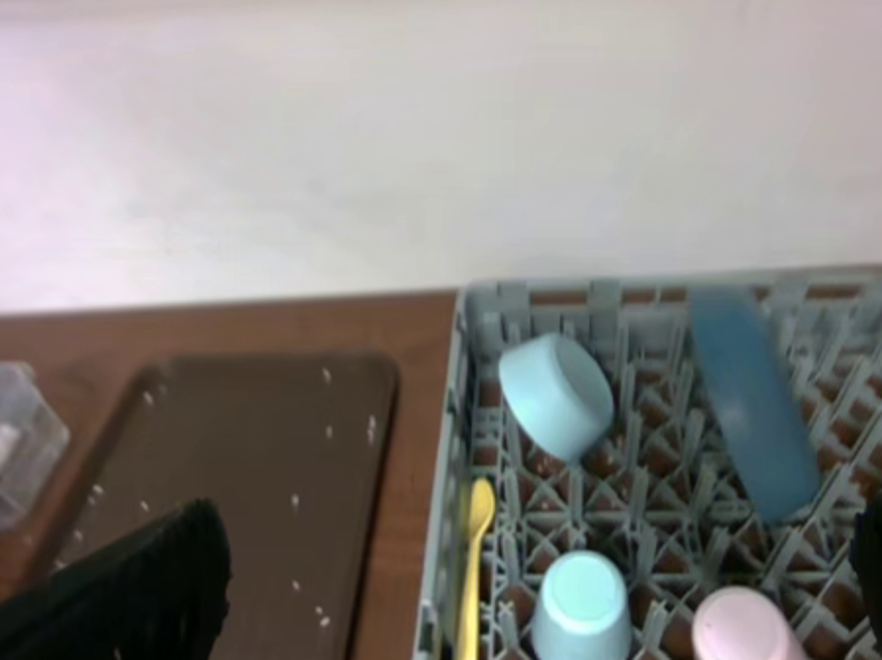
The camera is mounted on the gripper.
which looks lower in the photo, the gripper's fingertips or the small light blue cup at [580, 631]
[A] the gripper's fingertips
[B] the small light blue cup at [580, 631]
[B]
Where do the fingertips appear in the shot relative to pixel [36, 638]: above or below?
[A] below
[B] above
[B]
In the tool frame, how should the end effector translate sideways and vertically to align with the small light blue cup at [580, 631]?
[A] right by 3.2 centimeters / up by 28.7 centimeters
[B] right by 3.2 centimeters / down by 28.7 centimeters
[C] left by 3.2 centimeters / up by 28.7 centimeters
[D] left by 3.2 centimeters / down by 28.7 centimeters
[B]
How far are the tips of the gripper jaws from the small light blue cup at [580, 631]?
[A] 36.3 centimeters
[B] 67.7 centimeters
[A]
